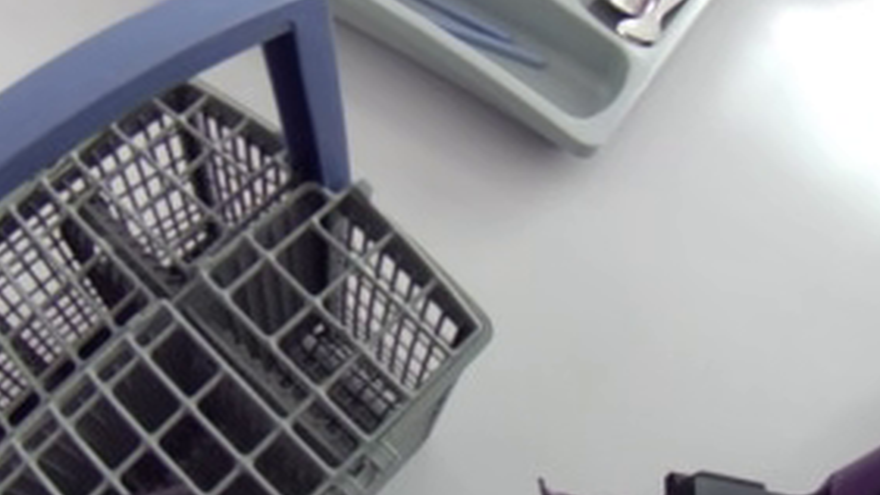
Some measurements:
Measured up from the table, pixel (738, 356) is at 0.0 in.
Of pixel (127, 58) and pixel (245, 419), pixel (127, 58) is higher.
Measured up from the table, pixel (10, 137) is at 8.5 in.
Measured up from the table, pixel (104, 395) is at 5.0 in.
